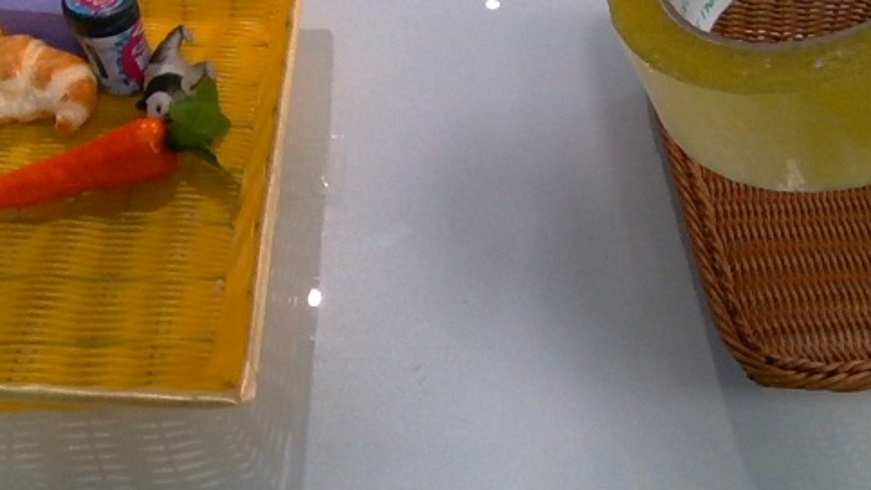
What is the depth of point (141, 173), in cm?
49.2
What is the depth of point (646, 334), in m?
0.445
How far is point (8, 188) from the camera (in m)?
0.487
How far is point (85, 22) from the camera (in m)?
0.502
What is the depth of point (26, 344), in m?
0.432
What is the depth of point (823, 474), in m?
0.400
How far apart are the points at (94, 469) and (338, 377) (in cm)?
14.0
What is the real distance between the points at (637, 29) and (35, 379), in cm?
40.1
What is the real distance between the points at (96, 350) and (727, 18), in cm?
52.7
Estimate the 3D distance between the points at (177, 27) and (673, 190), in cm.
39.5
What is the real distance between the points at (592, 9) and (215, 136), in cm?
36.2
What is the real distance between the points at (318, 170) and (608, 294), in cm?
22.8
